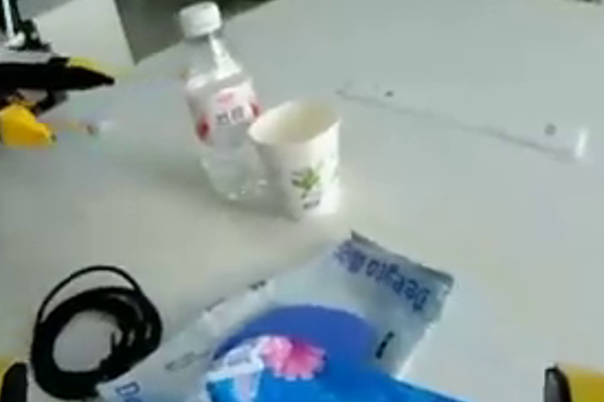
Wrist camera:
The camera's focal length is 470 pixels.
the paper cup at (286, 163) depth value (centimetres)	35.2
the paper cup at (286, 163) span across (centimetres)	6.0
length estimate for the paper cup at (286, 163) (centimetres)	9.8
